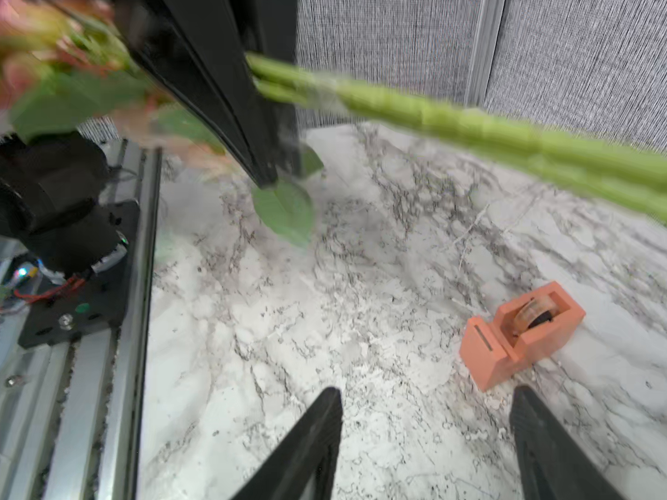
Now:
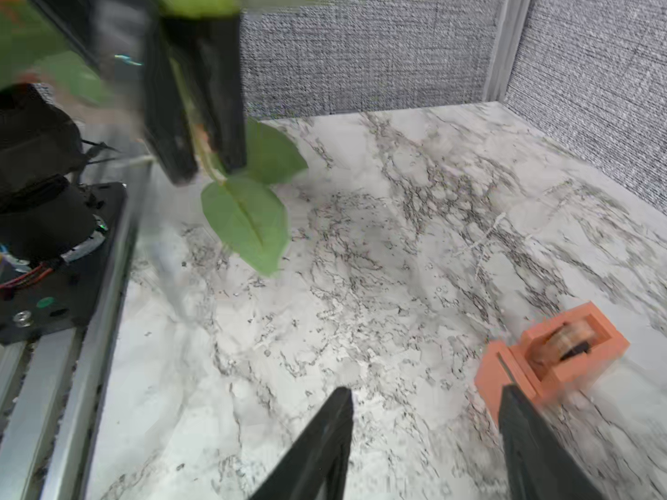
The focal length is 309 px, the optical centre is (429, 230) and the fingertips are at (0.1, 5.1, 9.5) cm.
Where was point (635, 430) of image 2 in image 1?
[595, 385]
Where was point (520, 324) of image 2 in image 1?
[497, 304]
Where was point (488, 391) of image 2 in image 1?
[471, 360]
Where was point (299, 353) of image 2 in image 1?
[308, 339]
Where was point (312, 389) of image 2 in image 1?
[321, 367]
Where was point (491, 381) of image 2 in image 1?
[473, 352]
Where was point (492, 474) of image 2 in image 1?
[475, 425]
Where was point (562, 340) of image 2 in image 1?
[529, 311]
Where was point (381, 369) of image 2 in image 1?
[379, 348]
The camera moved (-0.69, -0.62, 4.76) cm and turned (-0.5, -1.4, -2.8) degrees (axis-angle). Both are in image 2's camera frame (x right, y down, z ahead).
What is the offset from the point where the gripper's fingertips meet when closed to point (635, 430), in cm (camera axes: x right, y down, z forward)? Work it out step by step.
Match in image 1: (595, 385)
Lens distortion: small
Corrected for the turn = (595, 385) rotated by (0.5, 1.4, 2.8) degrees = (596, 392)
Shift in x = 596 - 635 = -39 px
Pixels from centre = 596 - 429 = 167 px
Depth = (focal length * move right - pixels from centre * move ahead) / shift = (309 * (-0.69) - 167 * 4.76) / (-39) = (-213.21 - 794.92) / (-39) = -1008.13 / (-39) = 25.8 cm
Right of the camera: about 17.2 cm
Down from the camera: about 15.6 cm
Offset = (right, down, depth) - fingertips = (17.2, 15.6, 25.8) - (0.1, 5.1, 9.5) = (17.1, 10.5, 16.3) cm
Between the fingers? no
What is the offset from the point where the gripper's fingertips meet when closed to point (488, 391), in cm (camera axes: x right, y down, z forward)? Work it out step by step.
Match in image 1: (471, 360)
Lens distortion: small
Corrected for the turn = (471, 360) rotated by (0.5, 1.4, 2.8) degrees = (472, 359)
Shift in y = 359 - 391 = -32 px
Pixels from centre = 359 - 230 = 129 px
Depth = (focal length * move down - pixels from centre * move ahead) / shift = (309 * (-0.62) - 129 * 4.76) / (-32) = (-191.58 - 614.04) / (-32) = -805.62 / (-32) = 25.2 cm
Right of the camera: about 4.9 cm
Down from the camera: about 12.2 cm
Offset = (right, down, depth) - fingertips = (4.9, 12.2, 25.2) - (0.1, 5.1, 9.5) = (4.8, 7.1, 15.7) cm
Between the fingers? no
